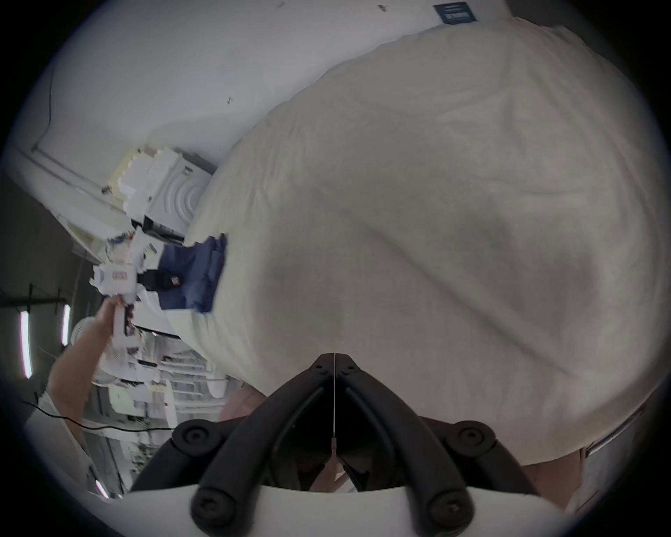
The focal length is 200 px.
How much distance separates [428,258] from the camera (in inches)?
6.02

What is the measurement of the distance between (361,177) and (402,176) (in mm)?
55

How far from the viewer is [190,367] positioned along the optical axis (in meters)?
1.287

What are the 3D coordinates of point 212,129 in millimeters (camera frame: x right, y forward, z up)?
(-852, 971, 964)

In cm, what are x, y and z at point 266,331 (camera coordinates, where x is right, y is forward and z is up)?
(-9.0, 24.3, -8.2)

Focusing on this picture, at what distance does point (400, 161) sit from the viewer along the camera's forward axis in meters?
0.199

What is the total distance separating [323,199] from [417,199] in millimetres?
129

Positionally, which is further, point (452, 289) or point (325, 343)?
point (325, 343)

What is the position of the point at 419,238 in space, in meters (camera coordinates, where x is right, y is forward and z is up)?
(0.074, 0.163, 0.027)

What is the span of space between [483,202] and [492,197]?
0.010 m

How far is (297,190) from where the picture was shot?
303 mm

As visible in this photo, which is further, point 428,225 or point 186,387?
point 186,387

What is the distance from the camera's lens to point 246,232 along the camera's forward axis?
1.210 ft

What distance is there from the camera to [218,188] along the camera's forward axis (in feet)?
2.490

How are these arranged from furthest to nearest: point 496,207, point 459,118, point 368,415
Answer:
point 459,118
point 496,207
point 368,415

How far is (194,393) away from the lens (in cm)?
122.7

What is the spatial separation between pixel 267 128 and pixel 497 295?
897mm

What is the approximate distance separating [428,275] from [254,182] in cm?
47.0

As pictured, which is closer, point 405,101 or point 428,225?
point 428,225

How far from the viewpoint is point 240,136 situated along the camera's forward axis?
1060mm

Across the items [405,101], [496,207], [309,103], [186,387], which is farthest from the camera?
[186,387]

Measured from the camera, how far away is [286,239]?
27.7 cm

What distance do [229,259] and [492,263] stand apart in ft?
1.426
